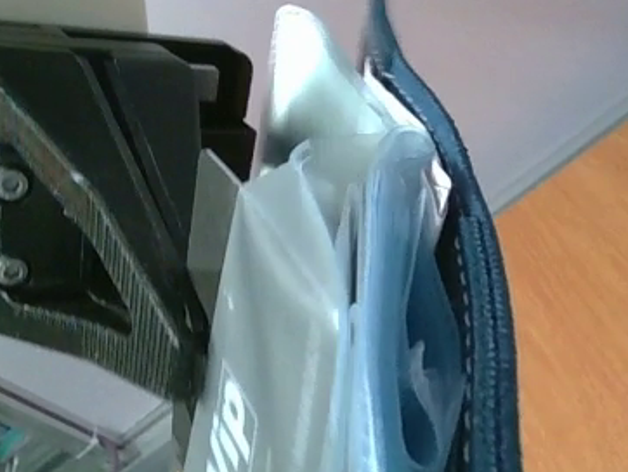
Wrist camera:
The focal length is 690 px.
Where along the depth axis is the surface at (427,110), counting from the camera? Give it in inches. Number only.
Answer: 4.1
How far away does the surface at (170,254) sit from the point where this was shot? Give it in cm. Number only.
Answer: 12.0
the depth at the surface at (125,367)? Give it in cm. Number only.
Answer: 12.4
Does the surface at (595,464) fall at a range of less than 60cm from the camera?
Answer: Yes.
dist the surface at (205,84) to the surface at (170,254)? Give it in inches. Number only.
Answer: 3.1
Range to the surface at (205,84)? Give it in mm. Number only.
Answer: 187
